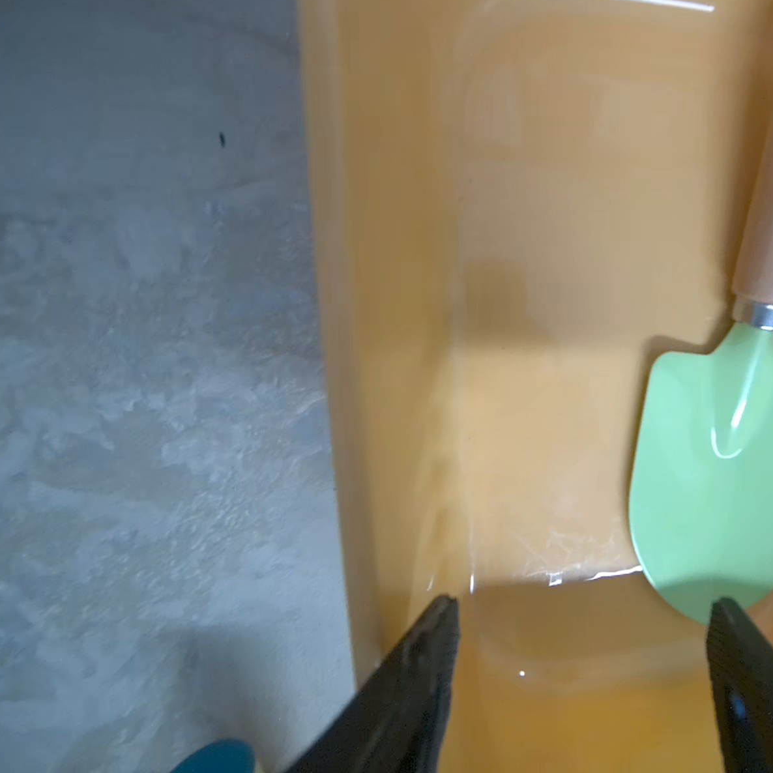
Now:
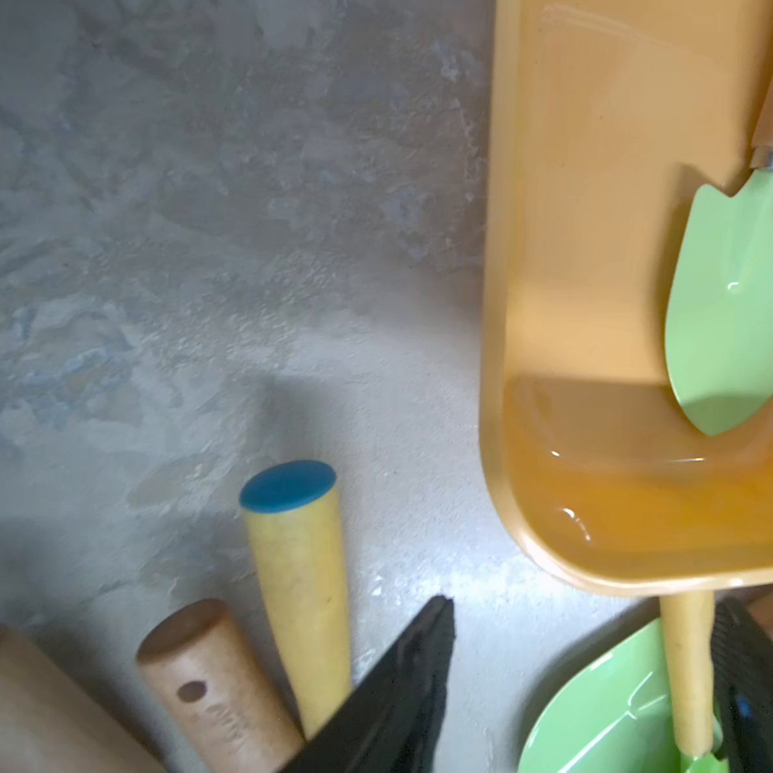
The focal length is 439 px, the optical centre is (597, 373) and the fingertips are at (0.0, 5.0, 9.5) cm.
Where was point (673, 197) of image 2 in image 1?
[638, 365]
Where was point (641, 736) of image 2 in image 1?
out of view
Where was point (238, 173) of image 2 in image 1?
[122, 423]
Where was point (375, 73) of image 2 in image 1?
[267, 284]
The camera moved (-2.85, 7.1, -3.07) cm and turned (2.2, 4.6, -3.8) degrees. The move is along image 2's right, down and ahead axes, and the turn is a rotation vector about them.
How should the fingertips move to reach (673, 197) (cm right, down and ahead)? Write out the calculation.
Same point in image 1: (638, 365)
Lens distortion: small
Corrected for the turn = (638, 365) rotated by (-2.2, -4.6, 3.8) degrees = (603, 383)
Parallax in y = 383 - 197 = 186 px
Pixels from centre = 383 - 373 = 10 px
Depth = (focal length * move down - pixels from centre * move ahead) / parallax = (439 * 7.1 - 10 * (-3.07)) / 186 = (3116.9 - (-30.7)) / 186 = 3147.6 / 186 = 16.9 cm
Right of the camera ~ 2.9 cm
Down from the camera ~ -6.4 cm
Offset = (right, down, depth) - fingertips = (2.9, -6.4, 16.9) - (0.0, 5.0, 9.5) = (2.9, -11.4, 7.4) cm
Would the fingertips close on that exact spot? no
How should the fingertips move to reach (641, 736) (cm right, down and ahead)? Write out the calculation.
Same point in image 1: out of view, so can't triangulate
Depth ~ 20.6 cm
Right of the camera ~ 2.1 cm
Down from the camera ~ 16.0 cm
Offset = (right, down, depth) - fingertips = (2.1, 16.0, 20.6) - (0.0, 5.0, 9.5) = (2.1, 11.0, 11.1) cm
Would the fingertips close on that exact spot? no
